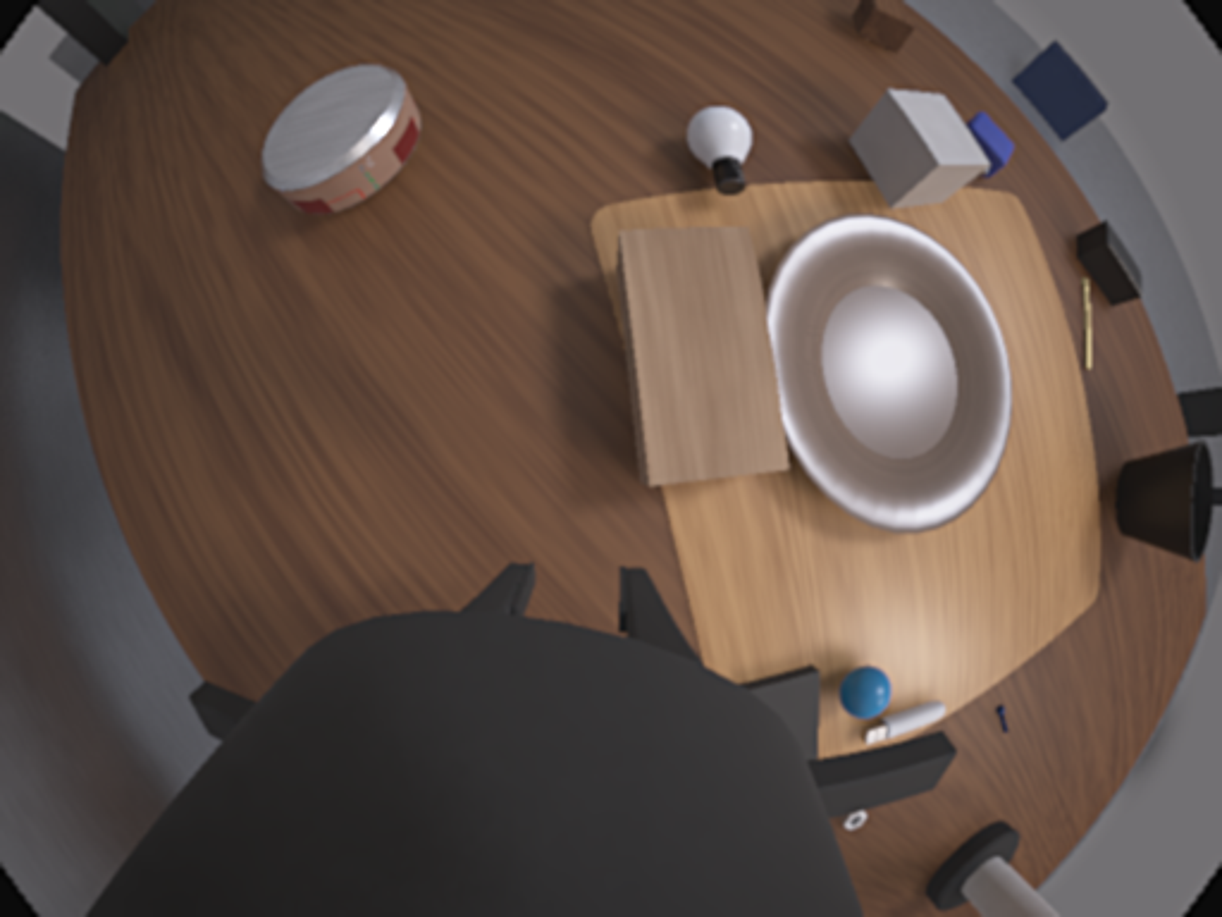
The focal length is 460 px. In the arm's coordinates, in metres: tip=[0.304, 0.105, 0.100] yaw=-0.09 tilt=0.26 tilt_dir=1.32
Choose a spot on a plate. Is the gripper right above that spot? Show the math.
Plate: at (889, 373)
Where the gripper would land: (585, 535)
Error right in the image: about 0.137 m
Error up in the image: about 0.073 m
Image right, in the arm's axes = (cos(yaw), sin(yaw)) = (cos(-0.09), sin(-0.09)) = (0.996, -0.090)
Image up, in the arm's axes = (-sin(yaw), cos(yaw)) = (0.090, 0.996)
Move = error right * image right + error up * image up = 0.137 * (0.996, -0.090) + 0.073 * (0.090, 0.996) = (0.143, 0.060) m
Goal = tip + move = (0.304, 0.105) + (0.143, 0.060) = (0.447, 0.165) m
Length of the move = sqrt(0.143^2 + 0.060^2) = 0.155 m
Lined up (within 0.02 m)? 0.155 >= 0.02, so no
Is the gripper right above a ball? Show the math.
Ball: at (865, 691)
Where the gripper would land: (585, 535)
Error right in the image: about 0.122 m
Error up in the image: about -0.068 m
Image right, in the arm's axes = (cos(yaw), sin(yaw)) = (cos(-0.09), sin(-0.09)) = (0.996, -0.090)
Image up, in the arm's axes = (-sin(yaw), cos(yaw)) = (0.090, 0.996)
Move = error right * image right + error up * image up = 0.122 * (0.996, -0.090) + (-0.068) * (0.090, 0.996) = (0.115, -0.079) m
Goal = tip + move = (0.304, 0.105) + (0.115, -0.079) = (0.419, 0.026) m
Length of the move = sqrt(0.115^2 + (-0.079)^2) = 0.140 m
Lined up (within 0.02 m)? 0.140 >= 0.02, so no
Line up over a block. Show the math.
Block: at (698, 354)
Where the gripper would land: (585, 535)
Error right in the image: about 0.037 m
Error up in the image: about 0.067 m
Image right, in the arm's axes = (cos(yaw), sin(yaw)) = (cos(-0.09), sin(-0.09)) = (0.996, -0.090)
Image up, in the arm's axes = (-sin(yaw), cos(yaw)) = (0.090, 0.996)
Move = error right * image right + error up * image up = 0.037 * (0.996, -0.090) + 0.067 * (0.090, 0.996) = (0.043, 0.063) m
Goal = tip + move = (0.304, 0.105) + (0.043, 0.063) = (0.347, 0.168) m
Length of the move = sqrt(0.043^2 + 0.063^2) = 0.076 m
Lined up before the move (within 0.02 m)? 0.076 >= 0.02, so no
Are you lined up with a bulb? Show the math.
Bulb: at (721, 146)
Where the gripper would land: (585, 535)
Error right in the image: about 0.055 m
Error up in the image: about 0.167 m
Image right, in the arm's axes = (cos(yaw), sin(yaw)) = (cos(-0.09), sin(-0.09)) = (0.996, -0.090)
Image up, in the arm's axes = (-sin(yaw), cos(yaw)) = (0.090, 0.996)
Move = error right * image right + error up * image up = 0.055 * (0.996, -0.090) + 0.167 * (0.090, 0.996) = (0.070, 0.161) m
Goal = tip + move = (0.304, 0.105) + (0.070, 0.161) = (0.374, 0.266) m
Length of the move = sqrt(0.070^2 + 0.161^2) = 0.176 m
Lined up (within 0.02 m)? 0.176 >= 0.02, so no
